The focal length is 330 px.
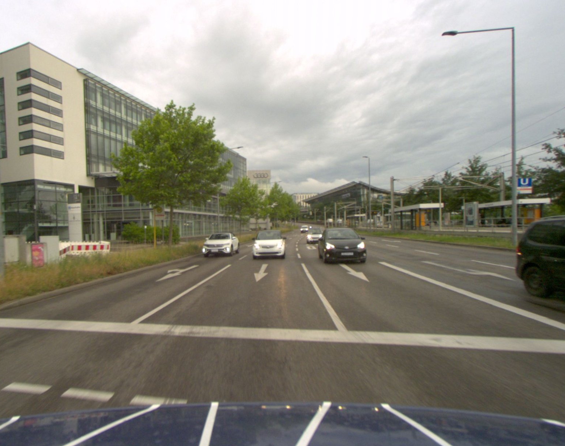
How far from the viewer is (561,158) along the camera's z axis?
180 ft

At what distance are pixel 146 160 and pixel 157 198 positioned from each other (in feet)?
12.2

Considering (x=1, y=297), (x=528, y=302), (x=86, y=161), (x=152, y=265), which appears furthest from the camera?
(x=86, y=161)

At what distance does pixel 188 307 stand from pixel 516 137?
1956 centimetres

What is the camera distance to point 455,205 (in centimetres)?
7778

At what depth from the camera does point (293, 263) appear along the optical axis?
52.0 feet

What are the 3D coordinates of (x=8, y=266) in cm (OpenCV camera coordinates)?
(-848, 134, 871)

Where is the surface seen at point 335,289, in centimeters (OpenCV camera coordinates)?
(132, 183, 953)

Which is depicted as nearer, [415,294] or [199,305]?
[199,305]

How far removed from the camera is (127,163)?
18234 mm

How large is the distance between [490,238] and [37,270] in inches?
973

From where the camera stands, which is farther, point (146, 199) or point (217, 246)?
point (146, 199)

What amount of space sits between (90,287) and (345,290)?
734cm

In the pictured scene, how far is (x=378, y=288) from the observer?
380 inches

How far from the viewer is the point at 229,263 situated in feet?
54.0

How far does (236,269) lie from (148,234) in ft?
86.7

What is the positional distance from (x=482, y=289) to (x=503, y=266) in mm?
5111

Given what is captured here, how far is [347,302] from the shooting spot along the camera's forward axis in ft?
25.6

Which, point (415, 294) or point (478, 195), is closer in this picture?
point (415, 294)

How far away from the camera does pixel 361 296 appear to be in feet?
28.1

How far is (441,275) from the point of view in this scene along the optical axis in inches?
466

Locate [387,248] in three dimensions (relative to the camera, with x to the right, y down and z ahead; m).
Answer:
(6.62, 1.76, 24.03)

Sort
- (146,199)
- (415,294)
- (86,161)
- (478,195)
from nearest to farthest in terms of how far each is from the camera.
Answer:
(415,294) → (146,199) → (86,161) → (478,195)
